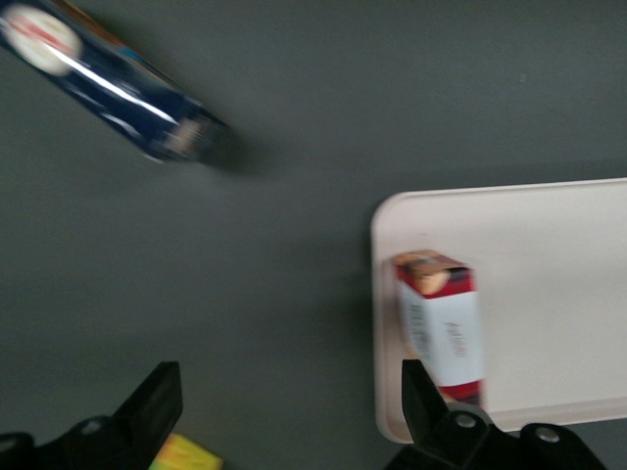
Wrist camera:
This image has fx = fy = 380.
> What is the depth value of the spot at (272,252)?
roughly 35.0 centimeters
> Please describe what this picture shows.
A robotic gripper's black fingers are seen over a dark grey surface with a pale tray holding a small red and white box, a shiny dark blue package, and a partly visible yellow object.
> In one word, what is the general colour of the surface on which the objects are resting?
Grey
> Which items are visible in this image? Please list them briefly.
Dark blue package, pale tray, red and white box, yellow object, black gripper fingers
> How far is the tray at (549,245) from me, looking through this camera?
roughly 37.3 centimeters
